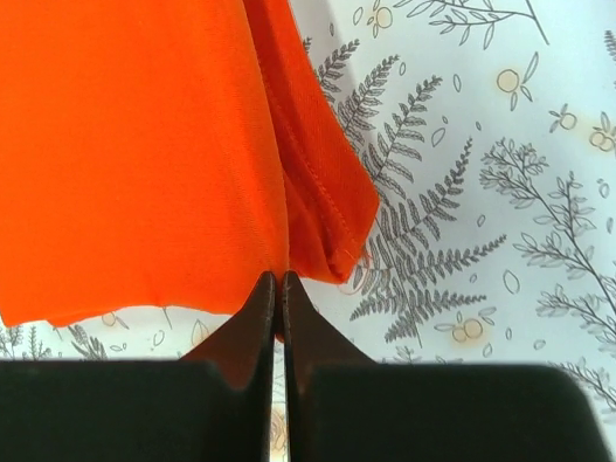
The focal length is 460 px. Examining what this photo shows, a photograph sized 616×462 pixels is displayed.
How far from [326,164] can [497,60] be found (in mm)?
79

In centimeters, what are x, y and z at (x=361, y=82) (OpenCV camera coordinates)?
(2.3, -6.4, 19.7)

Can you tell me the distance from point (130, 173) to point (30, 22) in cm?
8.6

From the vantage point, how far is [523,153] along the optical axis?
18.8cm

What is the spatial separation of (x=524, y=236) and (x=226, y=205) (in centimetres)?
12.7

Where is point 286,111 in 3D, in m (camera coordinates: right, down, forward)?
(-0.009, -0.051, 0.194)

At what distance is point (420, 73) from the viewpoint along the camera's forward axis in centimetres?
19.1

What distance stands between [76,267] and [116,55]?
0.355ft

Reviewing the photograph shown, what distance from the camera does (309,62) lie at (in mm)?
197

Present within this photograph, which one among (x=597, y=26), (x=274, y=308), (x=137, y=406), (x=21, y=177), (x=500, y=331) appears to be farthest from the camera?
(x=21, y=177)

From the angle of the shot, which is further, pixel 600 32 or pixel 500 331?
pixel 500 331

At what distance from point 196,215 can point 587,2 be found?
0.576 feet

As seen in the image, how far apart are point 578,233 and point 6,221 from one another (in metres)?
0.273

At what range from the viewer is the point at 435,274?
20.8 centimetres

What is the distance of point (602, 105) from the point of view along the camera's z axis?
0.178m

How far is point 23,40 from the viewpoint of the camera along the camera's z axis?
0.690 ft

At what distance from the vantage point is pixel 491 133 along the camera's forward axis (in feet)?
0.622

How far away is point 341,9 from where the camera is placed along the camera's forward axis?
193 mm

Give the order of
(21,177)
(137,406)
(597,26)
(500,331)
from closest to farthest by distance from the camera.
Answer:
(137,406), (597,26), (500,331), (21,177)

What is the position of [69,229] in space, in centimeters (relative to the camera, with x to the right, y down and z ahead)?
(-12.2, -0.1, 22.7)

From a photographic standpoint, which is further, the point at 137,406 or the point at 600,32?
the point at 600,32

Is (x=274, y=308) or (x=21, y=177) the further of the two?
(x=21, y=177)

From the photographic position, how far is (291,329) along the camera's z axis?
9.6cm
